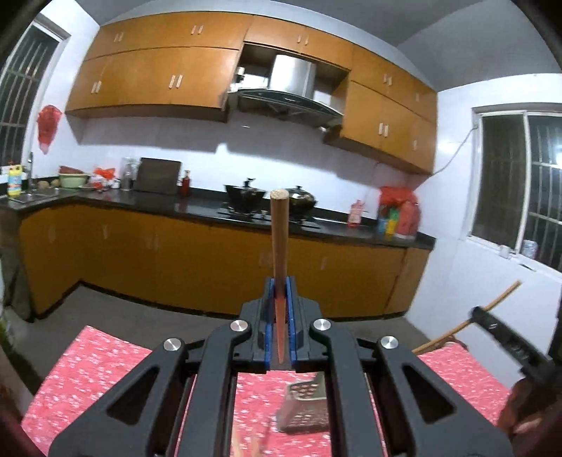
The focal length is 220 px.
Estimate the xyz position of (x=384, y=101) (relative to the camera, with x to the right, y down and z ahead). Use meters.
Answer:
(0.922, -1.119, 1.513)

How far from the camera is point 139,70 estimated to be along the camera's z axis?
3.570 ft

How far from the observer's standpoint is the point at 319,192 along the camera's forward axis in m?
1.978

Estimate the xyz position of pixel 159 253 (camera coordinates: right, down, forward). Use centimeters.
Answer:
(-79.5, 17.0, 127.0)

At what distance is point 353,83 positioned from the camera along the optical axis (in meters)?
1.437

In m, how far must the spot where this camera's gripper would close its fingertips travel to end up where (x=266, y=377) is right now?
0.404

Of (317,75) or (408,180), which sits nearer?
(317,75)

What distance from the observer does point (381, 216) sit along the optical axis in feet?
6.680

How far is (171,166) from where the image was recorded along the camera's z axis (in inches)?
64.80

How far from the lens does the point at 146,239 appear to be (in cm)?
123.0

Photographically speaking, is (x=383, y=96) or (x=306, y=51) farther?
(x=383, y=96)

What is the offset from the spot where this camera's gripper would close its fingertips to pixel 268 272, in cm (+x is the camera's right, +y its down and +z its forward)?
(-7.9, 26.1, 131.2)

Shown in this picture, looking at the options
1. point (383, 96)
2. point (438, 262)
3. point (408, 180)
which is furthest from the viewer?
point (408, 180)

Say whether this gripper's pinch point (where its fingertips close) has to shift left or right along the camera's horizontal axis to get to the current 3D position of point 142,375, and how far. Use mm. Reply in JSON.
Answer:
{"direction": "left", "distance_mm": 43}

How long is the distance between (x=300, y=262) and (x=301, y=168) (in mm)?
883

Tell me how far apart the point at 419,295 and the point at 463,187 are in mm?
1130

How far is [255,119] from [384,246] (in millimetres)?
1520

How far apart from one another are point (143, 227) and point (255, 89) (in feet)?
3.881

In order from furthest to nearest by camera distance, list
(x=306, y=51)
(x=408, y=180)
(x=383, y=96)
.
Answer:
(x=408, y=180)
(x=383, y=96)
(x=306, y=51)

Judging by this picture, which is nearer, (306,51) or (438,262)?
(306,51)

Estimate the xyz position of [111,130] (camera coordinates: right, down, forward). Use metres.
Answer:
(-1.640, -0.948, 1.464)

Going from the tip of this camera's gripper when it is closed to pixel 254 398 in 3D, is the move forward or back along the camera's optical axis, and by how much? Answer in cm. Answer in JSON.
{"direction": "forward", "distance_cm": 20.6}

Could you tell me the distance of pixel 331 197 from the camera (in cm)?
200.9

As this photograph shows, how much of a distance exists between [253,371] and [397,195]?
2252 mm

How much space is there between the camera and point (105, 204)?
3.663 ft

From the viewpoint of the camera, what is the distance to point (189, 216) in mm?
1261

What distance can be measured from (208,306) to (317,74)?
7.048ft
